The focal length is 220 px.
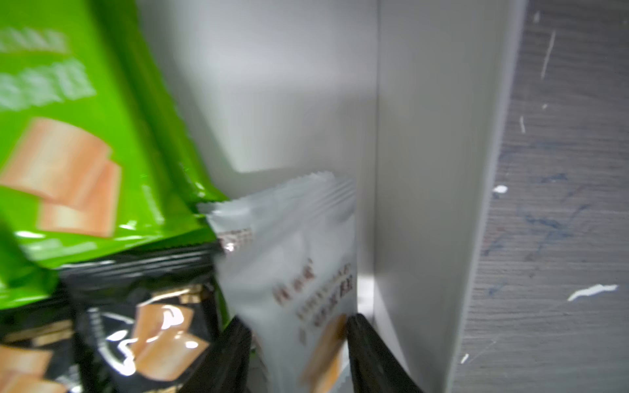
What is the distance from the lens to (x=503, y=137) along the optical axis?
102 millimetres

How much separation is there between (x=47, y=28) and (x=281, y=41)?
6.2 centimetres

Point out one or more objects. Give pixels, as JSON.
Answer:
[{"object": "white-wrapped cookie packet", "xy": [299, 258]}]

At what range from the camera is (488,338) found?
14.6 cm

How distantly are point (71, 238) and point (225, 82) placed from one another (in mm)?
68

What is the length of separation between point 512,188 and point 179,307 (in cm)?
15.8

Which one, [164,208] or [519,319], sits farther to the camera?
[519,319]

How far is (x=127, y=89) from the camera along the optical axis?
6.3cm

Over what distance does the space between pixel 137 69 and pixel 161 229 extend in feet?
0.152

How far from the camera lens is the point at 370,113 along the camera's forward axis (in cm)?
9.3

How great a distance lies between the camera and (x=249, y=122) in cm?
8.9

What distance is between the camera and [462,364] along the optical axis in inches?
5.99

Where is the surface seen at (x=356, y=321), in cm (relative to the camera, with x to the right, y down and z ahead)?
(1.9, 4.5, 8.5)

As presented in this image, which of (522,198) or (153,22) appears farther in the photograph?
(522,198)

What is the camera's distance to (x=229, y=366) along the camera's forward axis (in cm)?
6.3

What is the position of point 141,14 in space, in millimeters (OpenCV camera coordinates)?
(-56, -58, 75)

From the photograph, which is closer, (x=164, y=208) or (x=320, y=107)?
(x=164, y=208)

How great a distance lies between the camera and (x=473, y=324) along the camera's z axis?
0.460ft
